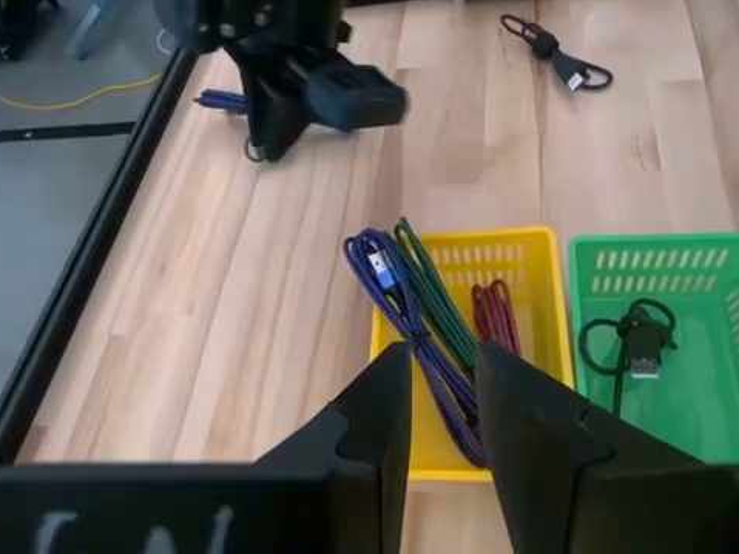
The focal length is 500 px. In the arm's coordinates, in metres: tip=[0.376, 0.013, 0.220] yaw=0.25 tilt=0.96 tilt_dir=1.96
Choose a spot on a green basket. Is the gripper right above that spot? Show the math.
Green basket: pixel (690, 346)
Where the gripper would land: (495, 526)
Error right in the picture ≈ 0.134 m
Error up in the picture ≈ 0.099 m
Picture right, in the arm's axes = (cos(yaw), sin(yaw)) = (cos(0.25), sin(0.25)) = (0.969, 0.247)
Picture up, in the arm's axes = (-sin(yaw), cos(yaw)) = (-0.247, 0.969)
Move = error right × picture right + error up × picture up = 0.134 × (0.969, 0.247) + 0.099 × (-0.247, 0.969) = (0.105, 0.129) m
Goal = tip + move = (0.376, 0.013) + (0.105, 0.129) = (0.481, 0.142) m
Distance to move = √(0.105² + 0.129²) = 0.166 m
Lined up (within 0.02 m)? 0.166 ≥ 0.02, so no
